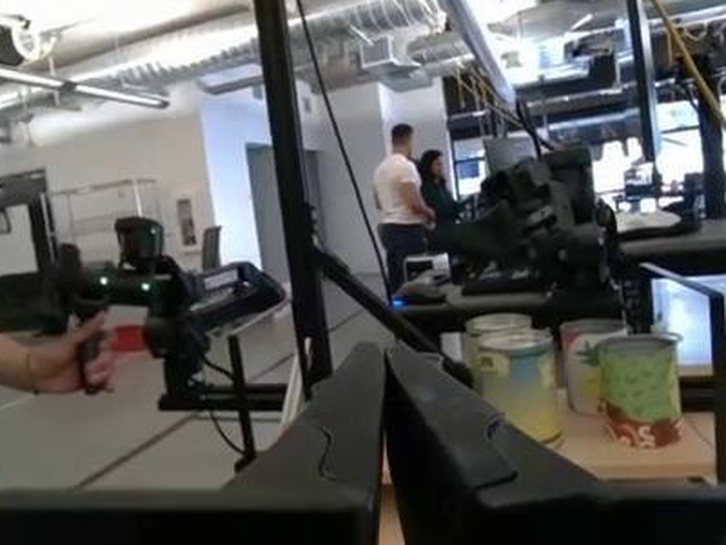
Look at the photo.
The spot at <182, 62> is farther from the camera than the spot at <342, 460> by 4.86 m.
In camera coordinates, the spot at <434, 99> has a depth of 5.38 m.
Looking through the camera, the spot at <438, 322> is about 1.17 m away.
Measured from the camera, the farther of the spot at <545, 211> and the spot at <342, 84> is the spot at <342, 84>.
